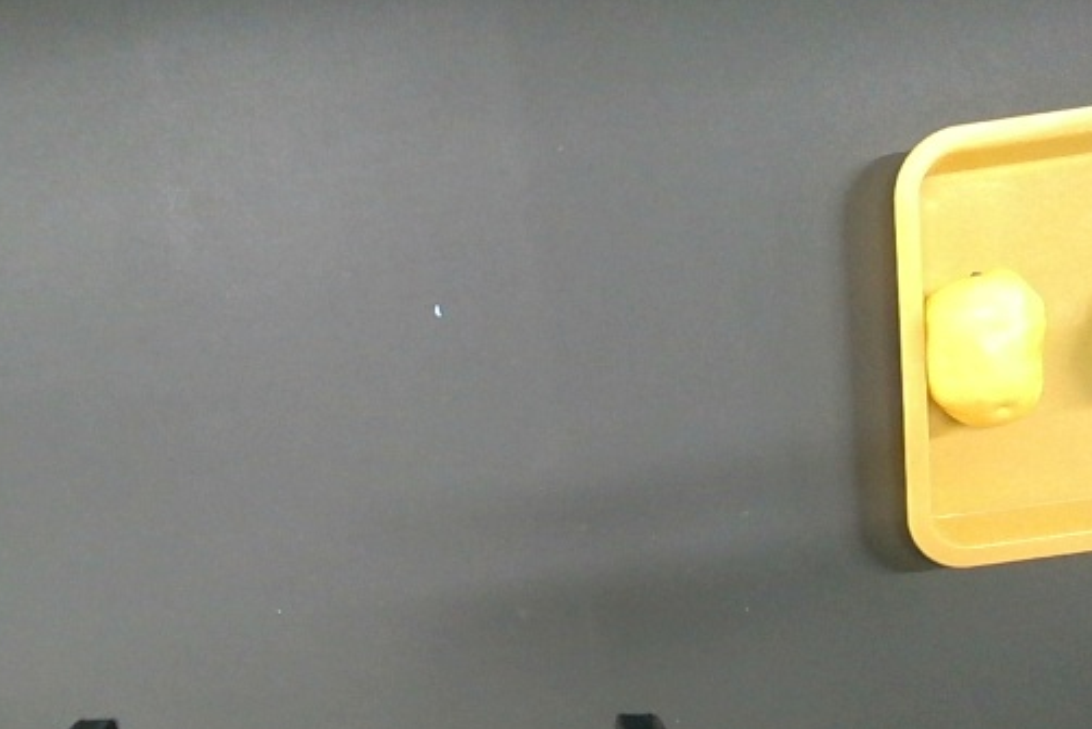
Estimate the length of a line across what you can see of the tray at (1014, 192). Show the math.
Actual span: about 26.1 cm
Edge pixels: (1003, 120), (1003, 560)
Span in pixels = 560 - 120 = 440 px
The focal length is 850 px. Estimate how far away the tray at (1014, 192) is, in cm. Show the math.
Depth = focal length * actual span / span in pixels = 850 * 26.1 / 440 = 50.4 cm
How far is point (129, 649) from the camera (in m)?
0.560
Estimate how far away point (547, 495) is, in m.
0.541
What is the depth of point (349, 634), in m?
0.558
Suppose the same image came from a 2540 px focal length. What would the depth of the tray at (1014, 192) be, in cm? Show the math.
Depth = focal length * actual span / span in pixels = 2540 * 26.1 / 440 = 150.7 cm
